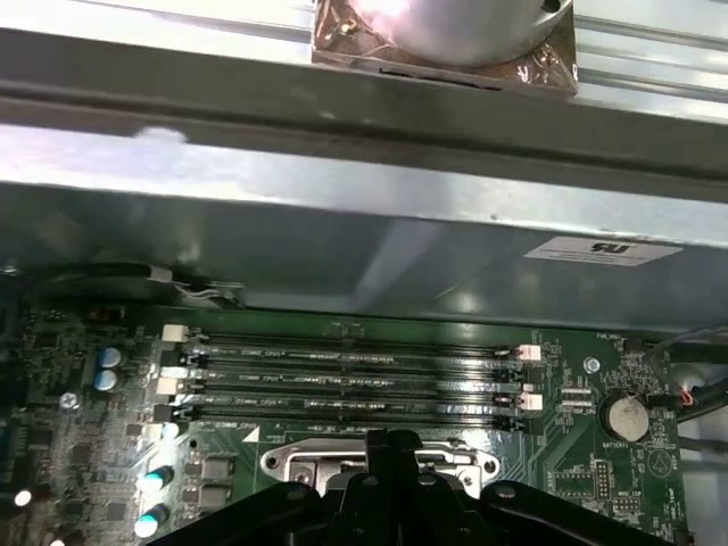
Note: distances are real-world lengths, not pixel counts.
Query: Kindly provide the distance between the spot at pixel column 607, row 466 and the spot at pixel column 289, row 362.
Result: 15.3 centimetres
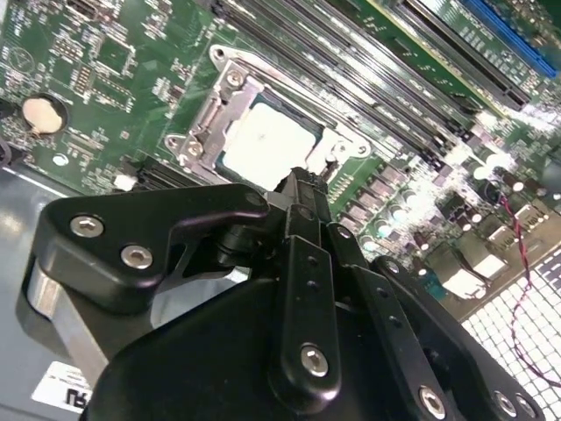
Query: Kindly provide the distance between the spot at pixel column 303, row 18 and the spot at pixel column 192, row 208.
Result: 12.3 centimetres
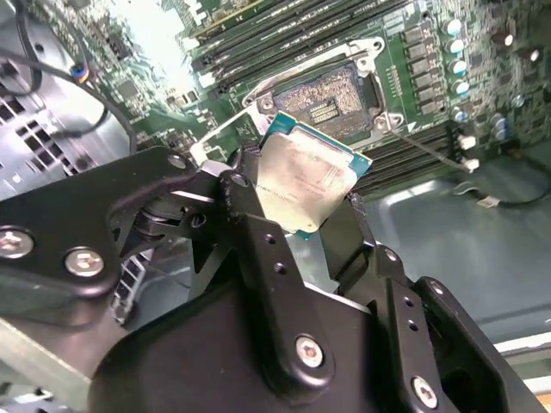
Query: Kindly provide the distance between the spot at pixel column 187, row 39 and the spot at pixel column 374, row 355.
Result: 21.8 centimetres
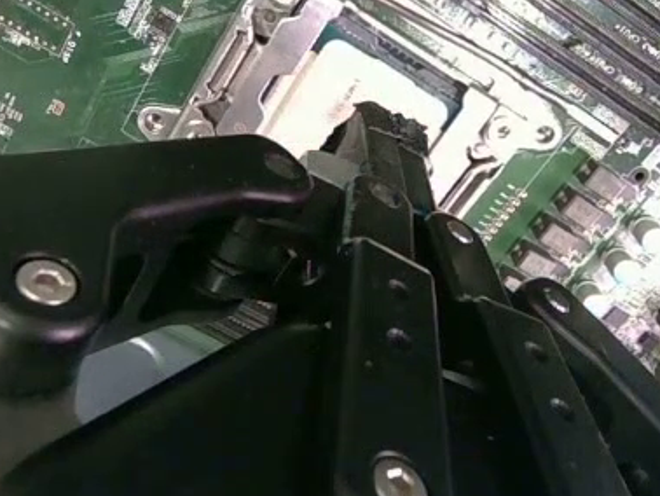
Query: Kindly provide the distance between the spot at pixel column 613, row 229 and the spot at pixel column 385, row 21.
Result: 9.4 centimetres
